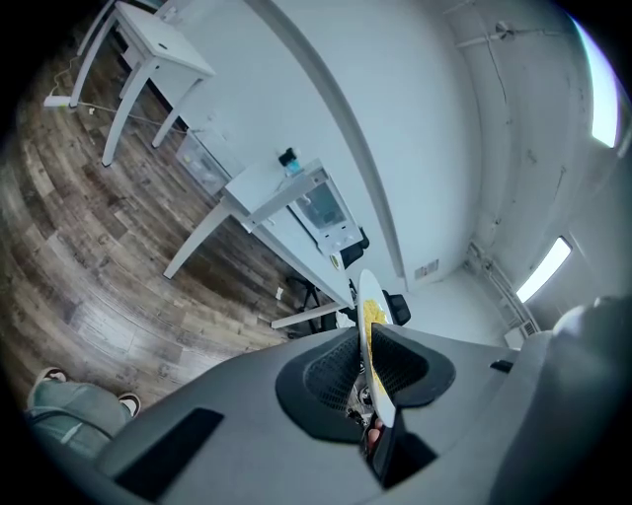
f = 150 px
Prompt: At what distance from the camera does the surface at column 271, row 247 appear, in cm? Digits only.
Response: 58.3

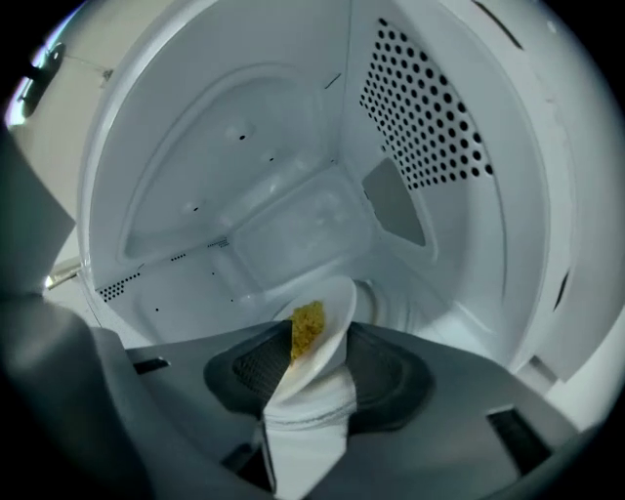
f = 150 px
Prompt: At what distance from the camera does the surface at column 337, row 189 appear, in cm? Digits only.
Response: 25.8

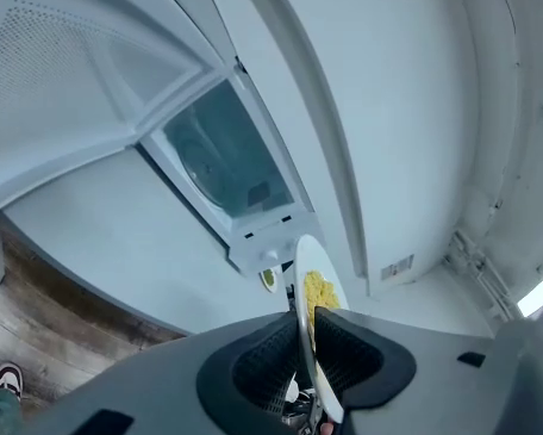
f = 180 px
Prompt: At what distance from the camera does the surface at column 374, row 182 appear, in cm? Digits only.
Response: 156.3

